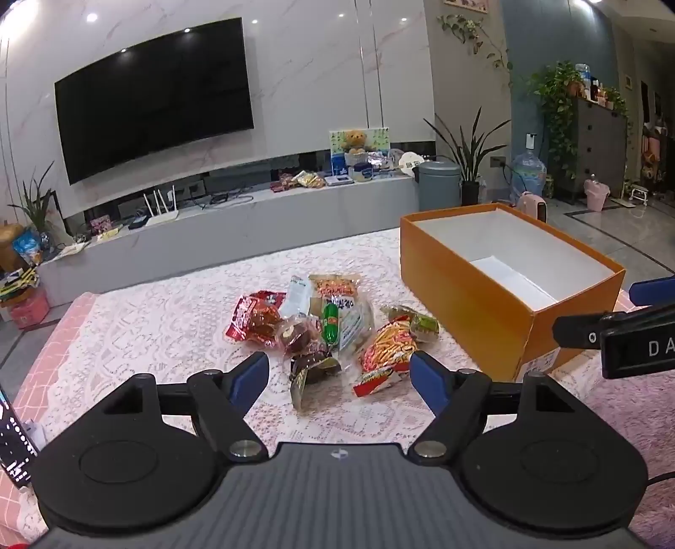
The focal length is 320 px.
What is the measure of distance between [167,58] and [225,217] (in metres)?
0.986

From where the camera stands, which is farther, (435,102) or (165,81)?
(435,102)

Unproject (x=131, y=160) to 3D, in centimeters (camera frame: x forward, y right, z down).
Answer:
(145.0, -120.9, -71.4)

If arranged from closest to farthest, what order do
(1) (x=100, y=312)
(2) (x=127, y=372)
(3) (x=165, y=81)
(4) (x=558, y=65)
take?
(2) (x=127, y=372) → (1) (x=100, y=312) → (3) (x=165, y=81) → (4) (x=558, y=65)

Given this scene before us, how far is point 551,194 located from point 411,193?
59.75 inches

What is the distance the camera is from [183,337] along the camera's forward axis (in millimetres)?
449

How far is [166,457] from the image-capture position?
0.171ft

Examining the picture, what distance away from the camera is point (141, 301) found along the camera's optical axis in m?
0.559

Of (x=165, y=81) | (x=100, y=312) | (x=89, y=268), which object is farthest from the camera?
(x=89, y=268)

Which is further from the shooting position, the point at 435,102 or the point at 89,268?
the point at 435,102

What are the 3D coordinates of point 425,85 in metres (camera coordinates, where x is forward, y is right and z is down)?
(1.697, 0.568, -1.276)

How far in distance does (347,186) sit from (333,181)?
123mm

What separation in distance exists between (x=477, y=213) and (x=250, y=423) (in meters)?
0.487

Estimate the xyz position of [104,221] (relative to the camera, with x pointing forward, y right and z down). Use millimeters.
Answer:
(1562, -1478, -388)

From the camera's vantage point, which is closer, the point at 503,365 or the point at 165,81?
the point at 503,365

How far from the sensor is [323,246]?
688mm

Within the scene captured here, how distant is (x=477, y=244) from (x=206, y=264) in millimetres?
1468

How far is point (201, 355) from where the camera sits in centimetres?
40.7

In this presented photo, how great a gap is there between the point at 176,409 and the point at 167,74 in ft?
5.986

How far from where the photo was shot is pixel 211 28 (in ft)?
3.783

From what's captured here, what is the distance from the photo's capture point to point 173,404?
0.085 meters

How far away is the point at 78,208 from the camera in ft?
4.787

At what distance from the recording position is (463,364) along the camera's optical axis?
35.0 centimetres
